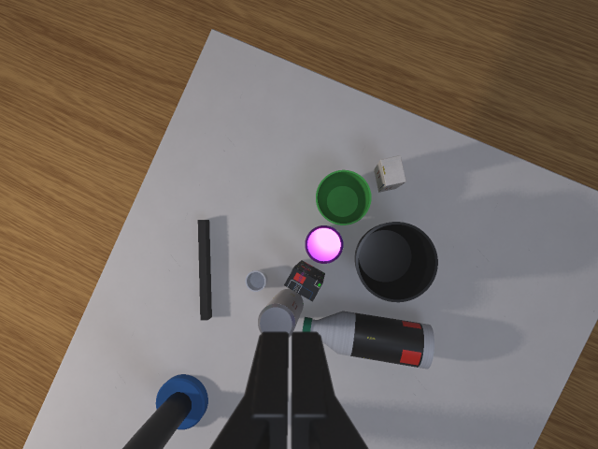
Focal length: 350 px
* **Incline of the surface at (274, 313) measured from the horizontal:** 0°
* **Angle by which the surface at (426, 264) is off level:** 88°
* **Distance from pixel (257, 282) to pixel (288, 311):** 14.7 centimeters
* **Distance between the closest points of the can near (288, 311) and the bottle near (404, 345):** 0.8 centimeters
